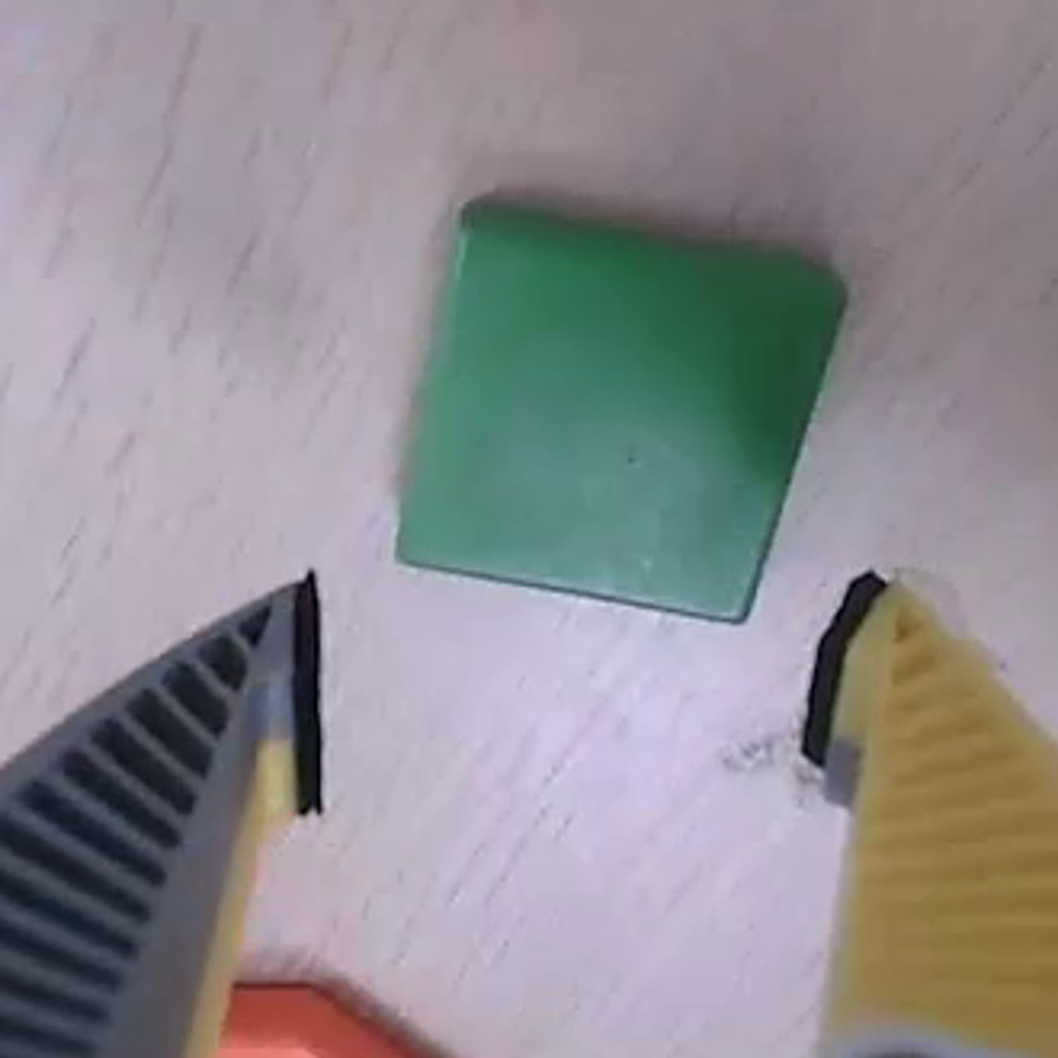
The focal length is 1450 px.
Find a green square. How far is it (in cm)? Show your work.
Position in the image: (620, 383)
Edge pixels: (423, 378), (799, 444)
Size in the image = √((799 - 423)² + (444 - 378)²) = 382 px
Real size ≈ 3.6 cm
Distance from the camera = focal length × real size / size in the image = 1450 × 3.6 / 382 = 13.7 cm
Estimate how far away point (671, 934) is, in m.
0.166
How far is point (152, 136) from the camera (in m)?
0.131
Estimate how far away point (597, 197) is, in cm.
13.0
